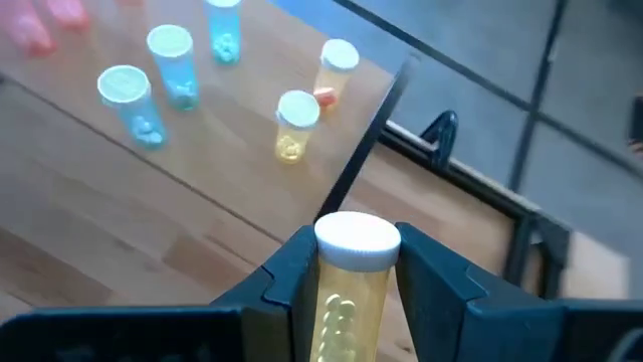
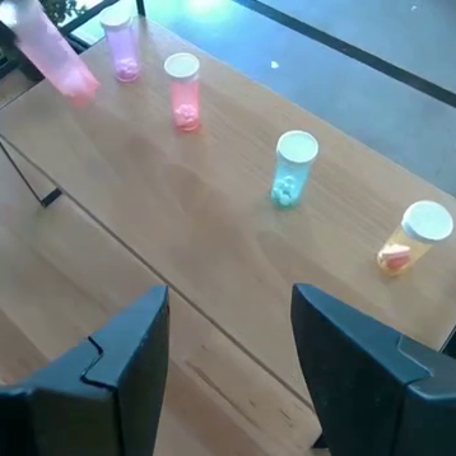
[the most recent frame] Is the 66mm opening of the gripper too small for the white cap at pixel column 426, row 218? no
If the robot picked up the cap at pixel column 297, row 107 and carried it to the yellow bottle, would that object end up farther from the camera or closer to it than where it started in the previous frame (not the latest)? closer
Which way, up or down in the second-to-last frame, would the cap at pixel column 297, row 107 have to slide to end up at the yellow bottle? down
